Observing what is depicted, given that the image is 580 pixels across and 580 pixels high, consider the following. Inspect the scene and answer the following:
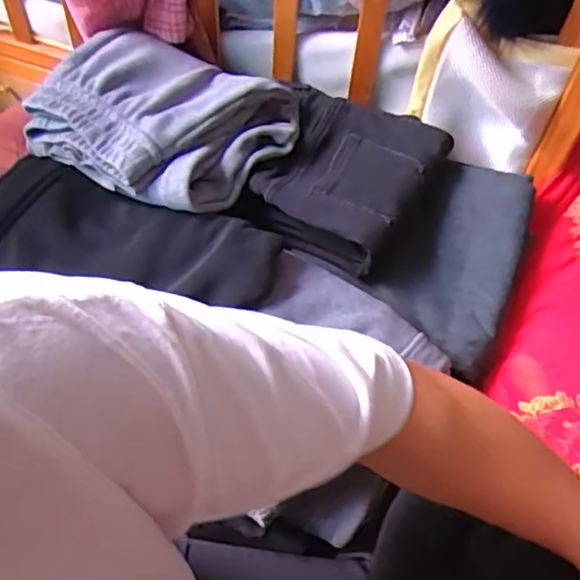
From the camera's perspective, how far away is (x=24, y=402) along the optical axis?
19.8cm

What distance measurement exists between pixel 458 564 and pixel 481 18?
52.1cm

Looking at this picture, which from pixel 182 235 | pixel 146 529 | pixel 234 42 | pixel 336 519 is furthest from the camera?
pixel 234 42

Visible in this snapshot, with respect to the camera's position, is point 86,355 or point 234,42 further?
point 234,42

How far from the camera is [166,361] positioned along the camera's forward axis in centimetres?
24.3

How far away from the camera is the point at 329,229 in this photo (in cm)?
62.9

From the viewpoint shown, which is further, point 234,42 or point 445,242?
point 234,42

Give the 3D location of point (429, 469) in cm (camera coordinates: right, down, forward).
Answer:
(8.4, 10.9, 36.6)

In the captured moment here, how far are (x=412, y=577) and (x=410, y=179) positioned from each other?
0.405 meters

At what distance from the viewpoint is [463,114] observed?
2.373 ft

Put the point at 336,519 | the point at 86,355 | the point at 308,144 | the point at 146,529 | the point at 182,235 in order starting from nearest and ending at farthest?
the point at 86,355 → the point at 146,529 → the point at 336,519 → the point at 182,235 → the point at 308,144

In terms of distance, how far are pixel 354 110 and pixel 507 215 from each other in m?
0.219

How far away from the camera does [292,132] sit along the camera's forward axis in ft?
2.244

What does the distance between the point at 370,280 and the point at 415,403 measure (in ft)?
1.052

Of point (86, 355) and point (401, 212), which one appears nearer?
point (86, 355)

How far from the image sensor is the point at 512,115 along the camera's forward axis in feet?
2.283

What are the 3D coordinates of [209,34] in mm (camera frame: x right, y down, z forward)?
(-103, -328, 778)

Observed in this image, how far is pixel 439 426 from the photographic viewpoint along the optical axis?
351 millimetres

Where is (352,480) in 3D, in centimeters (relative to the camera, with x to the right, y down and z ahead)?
(5.7, 17.3, 54.9)

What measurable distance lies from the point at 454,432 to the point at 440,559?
0.197 m

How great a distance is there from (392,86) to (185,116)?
0.891ft

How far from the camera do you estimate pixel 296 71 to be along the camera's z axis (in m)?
0.777

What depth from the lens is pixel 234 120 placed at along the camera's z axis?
2.178 ft
